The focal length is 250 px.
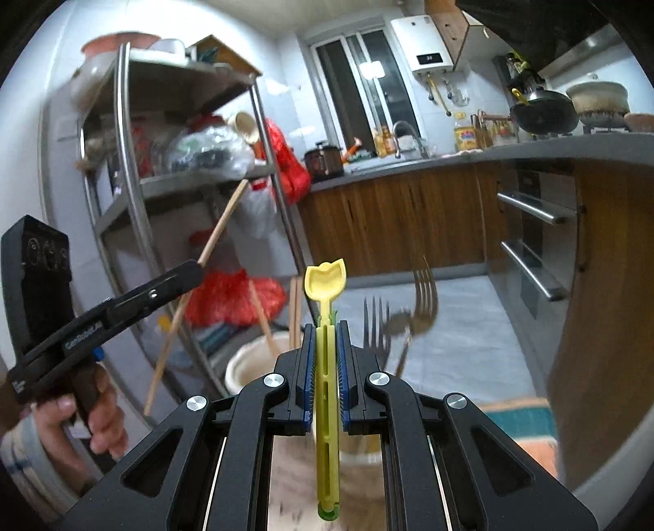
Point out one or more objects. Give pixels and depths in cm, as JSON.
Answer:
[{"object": "metal shelf rack", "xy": [135, 213], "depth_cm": 37.4}, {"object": "patterned cloth", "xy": [519, 421], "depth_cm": 17.1}, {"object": "yellow-green plastic utensil", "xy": [327, 392], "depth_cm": 9.9}]

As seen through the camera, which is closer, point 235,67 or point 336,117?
point 235,67

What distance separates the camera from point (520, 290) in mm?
811

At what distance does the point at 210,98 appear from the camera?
73.2 centimetres

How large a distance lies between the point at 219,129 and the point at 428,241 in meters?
1.346

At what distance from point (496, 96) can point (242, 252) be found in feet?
6.518

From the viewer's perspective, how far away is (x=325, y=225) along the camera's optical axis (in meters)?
1.708

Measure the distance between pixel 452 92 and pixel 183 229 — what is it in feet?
6.779

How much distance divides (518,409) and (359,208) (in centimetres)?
150.0

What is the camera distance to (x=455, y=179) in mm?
1301

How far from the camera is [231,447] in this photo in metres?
0.050

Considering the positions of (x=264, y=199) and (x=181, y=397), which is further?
(x=264, y=199)

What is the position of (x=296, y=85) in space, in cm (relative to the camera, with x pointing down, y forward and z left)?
(-158.1, 172.6, 27.4)

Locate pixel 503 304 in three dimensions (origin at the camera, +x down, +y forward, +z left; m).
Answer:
(0.184, 1.087, -0.929)

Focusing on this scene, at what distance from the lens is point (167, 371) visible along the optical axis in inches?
27.87

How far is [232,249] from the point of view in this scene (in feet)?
2.950

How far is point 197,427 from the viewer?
0.054 metres

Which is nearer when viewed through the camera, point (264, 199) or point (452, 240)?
point (264, 199)
